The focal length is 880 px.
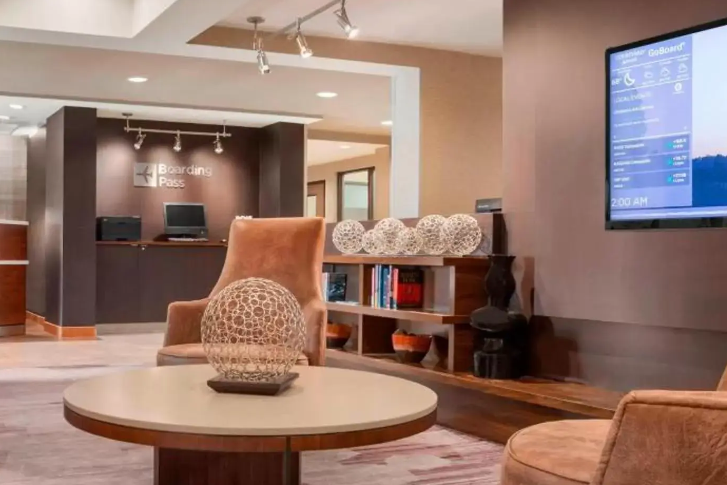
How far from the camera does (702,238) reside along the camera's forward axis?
3.92 meters

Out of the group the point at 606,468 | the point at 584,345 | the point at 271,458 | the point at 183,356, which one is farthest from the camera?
the point at 584,345

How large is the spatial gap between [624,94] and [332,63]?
127 inches

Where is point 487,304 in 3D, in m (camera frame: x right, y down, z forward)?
(0.65, 0.34, 4.84)

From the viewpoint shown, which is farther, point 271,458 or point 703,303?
point 703,303

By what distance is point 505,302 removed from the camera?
4.86 m

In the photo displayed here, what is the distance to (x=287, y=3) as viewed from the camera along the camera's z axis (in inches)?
237

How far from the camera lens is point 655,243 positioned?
13.6ft

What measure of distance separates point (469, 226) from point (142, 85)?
382 centimetres

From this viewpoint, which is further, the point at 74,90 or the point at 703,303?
the point at 74,90

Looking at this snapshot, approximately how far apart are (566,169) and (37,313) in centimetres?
727

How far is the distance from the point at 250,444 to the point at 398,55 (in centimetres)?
549

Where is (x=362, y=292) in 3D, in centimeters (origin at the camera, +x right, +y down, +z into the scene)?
(-2, 31, 551)

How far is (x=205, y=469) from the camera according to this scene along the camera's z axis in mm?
3098

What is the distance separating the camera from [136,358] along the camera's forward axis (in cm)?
724

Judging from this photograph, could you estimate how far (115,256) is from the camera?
9501 millimetres

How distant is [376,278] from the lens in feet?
17.7

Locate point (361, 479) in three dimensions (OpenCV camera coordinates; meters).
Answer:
(-0.01, 0.95, 3.54)

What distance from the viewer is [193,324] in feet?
14.3

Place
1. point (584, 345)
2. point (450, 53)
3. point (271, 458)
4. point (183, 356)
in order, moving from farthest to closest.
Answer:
point (450, 53)
point (584, 345)
point (183, 356)
point (271, 458)

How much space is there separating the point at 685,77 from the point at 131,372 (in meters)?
2.71

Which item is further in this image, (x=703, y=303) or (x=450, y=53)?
(x=450, y=53)

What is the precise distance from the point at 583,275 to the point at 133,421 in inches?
118
